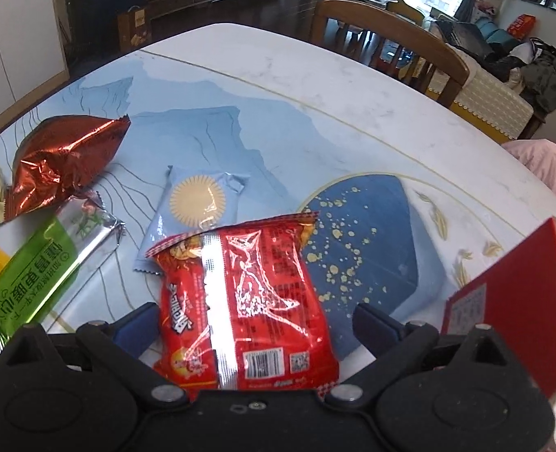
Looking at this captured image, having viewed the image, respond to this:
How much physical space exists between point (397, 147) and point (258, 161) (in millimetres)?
153

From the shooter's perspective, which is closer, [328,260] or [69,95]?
[328,260]

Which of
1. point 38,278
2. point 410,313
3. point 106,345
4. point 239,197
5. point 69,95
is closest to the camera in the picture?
point 106,345

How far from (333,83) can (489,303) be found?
30.6 cm

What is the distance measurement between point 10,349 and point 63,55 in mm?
2105

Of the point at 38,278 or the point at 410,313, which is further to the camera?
the point at 410,313

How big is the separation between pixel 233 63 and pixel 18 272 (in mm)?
323

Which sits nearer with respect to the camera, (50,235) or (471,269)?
(50,235)

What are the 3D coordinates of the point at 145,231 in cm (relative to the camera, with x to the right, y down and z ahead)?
(-8.7, 0.3, 18.7)

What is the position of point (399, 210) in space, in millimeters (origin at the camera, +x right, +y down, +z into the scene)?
(101, -13, 241)

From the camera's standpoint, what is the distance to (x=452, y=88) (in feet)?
2.13

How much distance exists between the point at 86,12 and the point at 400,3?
365.5 centimetres

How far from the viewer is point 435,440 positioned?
39mm

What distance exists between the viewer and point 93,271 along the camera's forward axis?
163 millimetres

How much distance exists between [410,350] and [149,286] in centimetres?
14.7

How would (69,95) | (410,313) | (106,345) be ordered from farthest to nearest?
(69,95), (410,313), (106,345)

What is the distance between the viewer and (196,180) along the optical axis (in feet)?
0.64

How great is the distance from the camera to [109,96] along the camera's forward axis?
0.27 m

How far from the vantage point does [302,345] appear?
0.14 meters

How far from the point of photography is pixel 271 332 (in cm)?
13.9

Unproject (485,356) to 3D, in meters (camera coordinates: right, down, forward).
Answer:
(0.065, 0.039, 0.072)

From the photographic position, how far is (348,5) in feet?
2.10

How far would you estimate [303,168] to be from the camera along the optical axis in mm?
247
